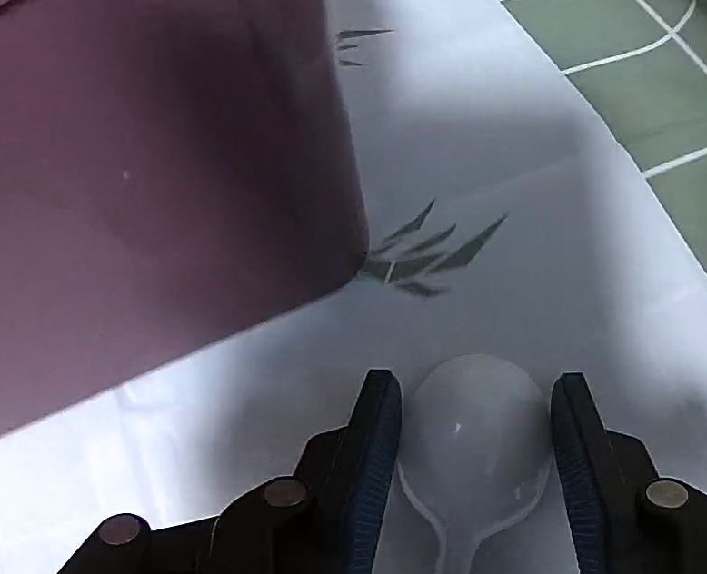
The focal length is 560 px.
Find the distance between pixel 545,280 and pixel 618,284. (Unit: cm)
2.0 cm.
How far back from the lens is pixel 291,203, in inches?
4.4 in.
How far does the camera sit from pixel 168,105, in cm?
7.9 cm.
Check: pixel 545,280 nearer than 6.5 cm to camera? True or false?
False.
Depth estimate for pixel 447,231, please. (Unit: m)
0.148 m.
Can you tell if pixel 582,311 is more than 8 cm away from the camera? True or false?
True.
